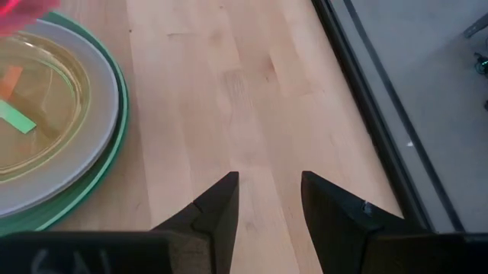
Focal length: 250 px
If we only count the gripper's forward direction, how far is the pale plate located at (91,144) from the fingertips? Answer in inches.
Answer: 4.0 inches.
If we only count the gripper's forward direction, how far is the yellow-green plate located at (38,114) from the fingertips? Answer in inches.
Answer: 4.9 inches.
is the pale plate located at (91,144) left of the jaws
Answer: Yes.
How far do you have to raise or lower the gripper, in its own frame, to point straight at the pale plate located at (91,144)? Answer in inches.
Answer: Down 1.0 inches.
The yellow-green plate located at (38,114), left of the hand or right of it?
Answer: Left.
